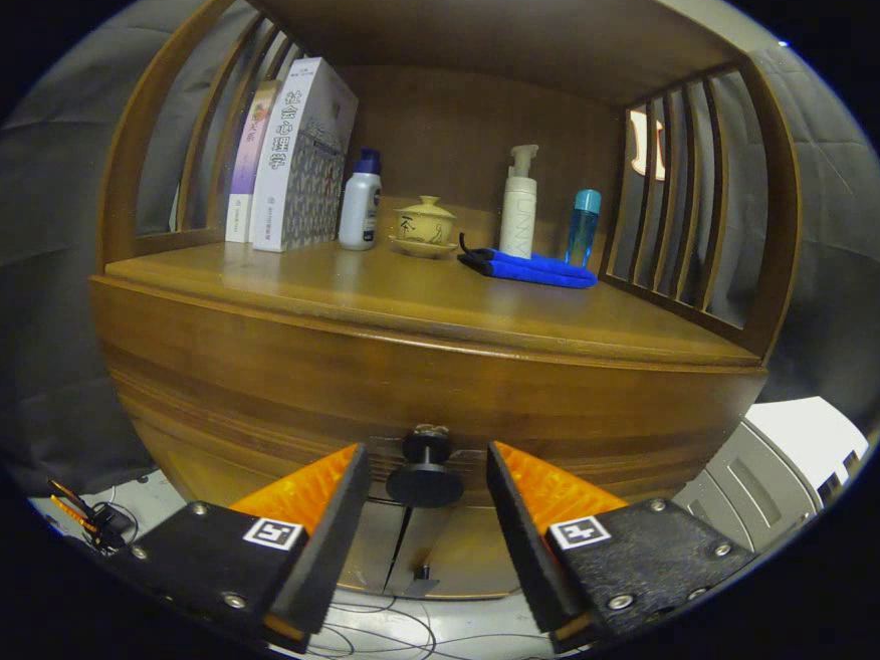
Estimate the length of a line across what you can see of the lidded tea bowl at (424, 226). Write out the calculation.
Physical size ≈ 7.2 cm
Edges: (393, 227), (454, 227)
Size in the image = 454 - 393 = 61 px
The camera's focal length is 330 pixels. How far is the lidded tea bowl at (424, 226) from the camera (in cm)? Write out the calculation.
Depth = focal length × physical size / size in the image = 330 × 7.2 / 61 = 39.0 cm
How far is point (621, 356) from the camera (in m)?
0.154
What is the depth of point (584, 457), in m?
0.165
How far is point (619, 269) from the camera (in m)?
0.444
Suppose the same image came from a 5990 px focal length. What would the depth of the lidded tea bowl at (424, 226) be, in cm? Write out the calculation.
Depth = focal length × physical size / size in the image = 5990 × 7.2 / 61 = 707.0 cm
